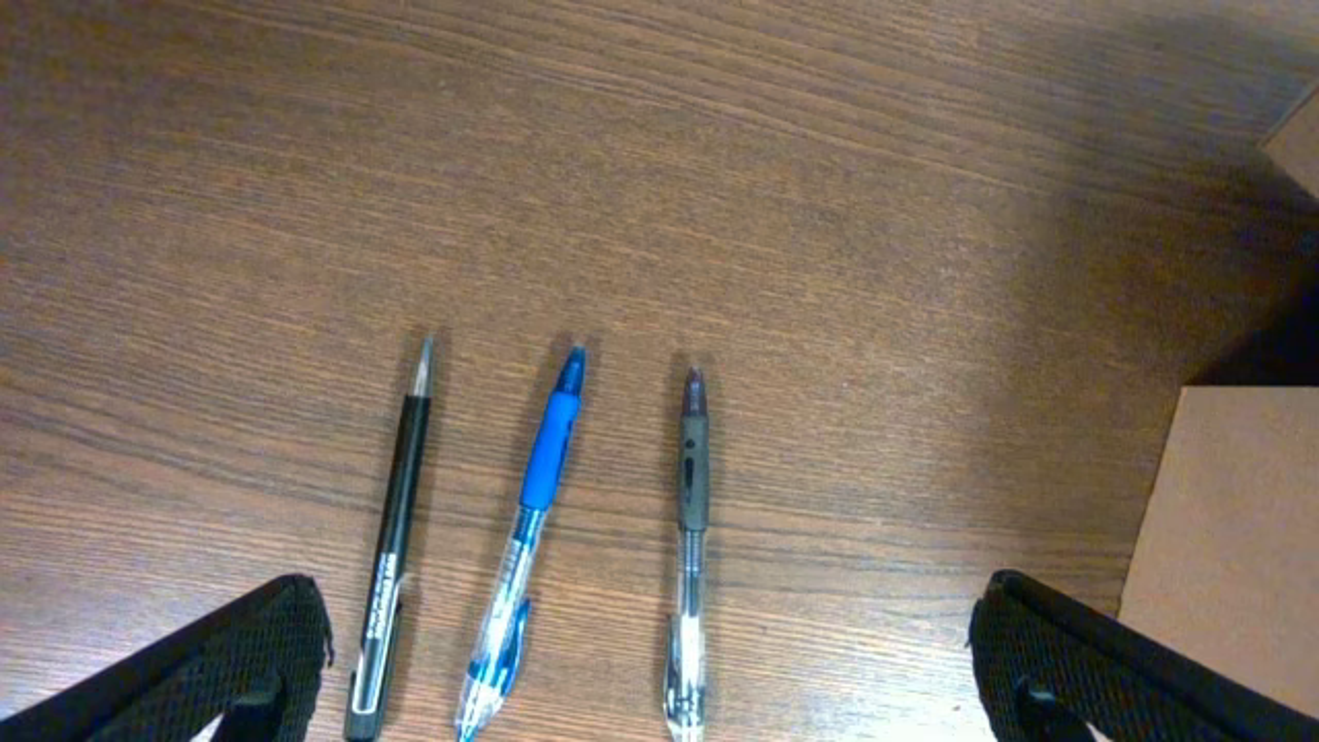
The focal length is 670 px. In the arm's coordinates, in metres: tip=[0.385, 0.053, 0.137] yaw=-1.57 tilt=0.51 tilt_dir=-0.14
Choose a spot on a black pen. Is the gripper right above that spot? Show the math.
Black pen: pixel (367, 687)
Going straight down, the gripper lands at: (626, 485)
Offset right in the picture ≈ -0.086 m
Offset up in the picture ≈ -0.066 m
Picture right, in the arm's axes = (cos(yaw), sin(yaw)) = (cos(-1.57), sin(-1.57)) = (0.001, -1.000)
Picture up, in the arm's axes = (-sin(yaw), cos(yaw)) = (1.000, 0.001)
Move = offset right × picture right + offset up × picture up = -0.086 × (0.001, -1.000) + (-0.066) × (1.000, 0.001) = (-0.066, 0.086) m
Goal = tip + move = (0.385, 0.053) + (-0.066, 0.086) = (0.319, 0.139) m
Length of the move = √((-0.066)² + 0.086²) = 0.108 m
Lined up (within 0.02 m)? 0.108 ≥ 0.02, so no
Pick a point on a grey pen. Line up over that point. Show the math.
Grey pen: pixel (685, 668)
Going straight down, the gripper lands at: (626, 485)
Offset right in the picture ≈ 0.021 m
Offset up in the picture ≈ -0.063 m
Picture right, in the arm's axes = (cos(yaw), sin(yaw)) = (cos(-1.57), sin(-1.57)) = (0.001, -1.000)
Picture up, in the arm's axes = (-sin(yaw), cos(yaw)) = (1.000, 0.001)
Move = offset right × picture right + offset up × picture up = 0.021 × (0.001, -1.000) + (-0.063) × (1.000, 0.001) = (-0.063, -0.021) m
Goal = tip + move = (0.385, 0.053) + (-0.063, -0.021) = (0.322, 0.032) m
Length of the move = √((-0.063)² + (-0.021)²) = 0.066 m
Lined up before moving (within 0.02 m)? 0.066 ≥ 0.02, so no
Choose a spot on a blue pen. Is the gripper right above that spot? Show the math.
Blue pen: pixel (497, 656)
Going straight down, the gripper lands at: (626, 485)
Offset right in the picture ≈ -0.044 m
Offset up in the picture ≈ -0.057 m
Picture right, in the arm's axes = (cos(yaw), sin(yaw)) = (cos(-1.57), sin(-1.57)) = (0.001, -1.000)
Picture up, in the arm's axes = (-sin(yaw), cos(yaw)) = (1.000, 0.001)
Move = offset right × picture right + offset up × picture up = -0.044 × (0.001, -1.000) + (-0.057) × (1.000, 0.001) = (-0.057, 0.044) m
Goal = tip + move = (0.385, 0.053) + (-0.057, 0.044) = (0.328, 0.097) m
Length of the move = √((-0.057)² + 0.044²) = 0.072 m
Lined up (within 0.02 m)? 0.072 ≥ 0.02, so no
